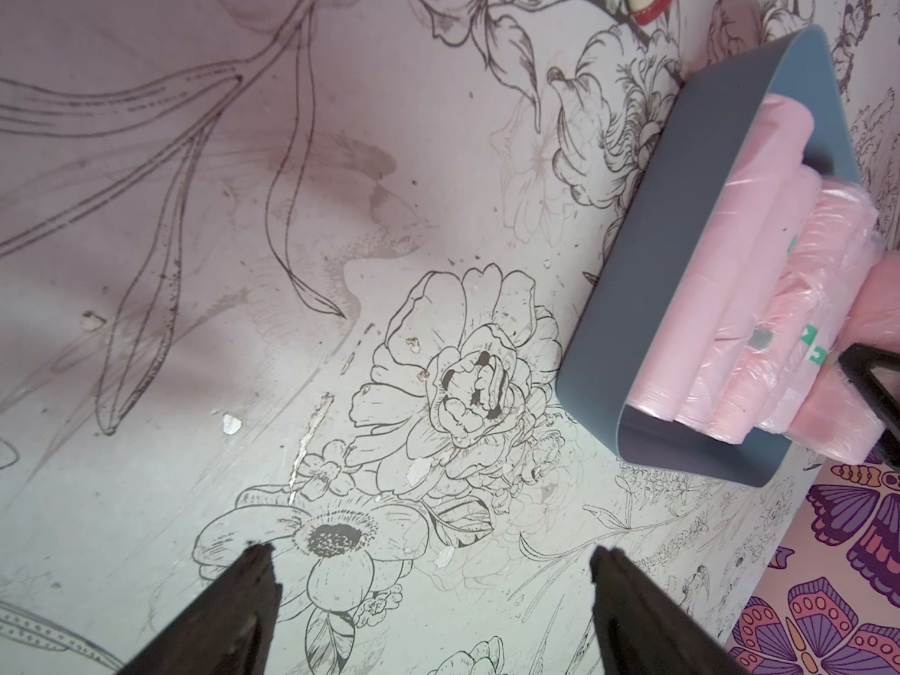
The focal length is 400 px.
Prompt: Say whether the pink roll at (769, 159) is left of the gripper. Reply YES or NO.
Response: NO

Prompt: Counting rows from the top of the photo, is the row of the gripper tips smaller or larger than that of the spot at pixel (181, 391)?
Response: larger

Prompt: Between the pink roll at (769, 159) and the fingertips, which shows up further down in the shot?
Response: the fingertips

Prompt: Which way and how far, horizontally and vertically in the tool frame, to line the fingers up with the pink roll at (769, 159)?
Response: right 5.2 inches and up 3.1 inches

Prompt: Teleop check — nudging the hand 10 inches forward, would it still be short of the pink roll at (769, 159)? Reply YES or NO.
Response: NO

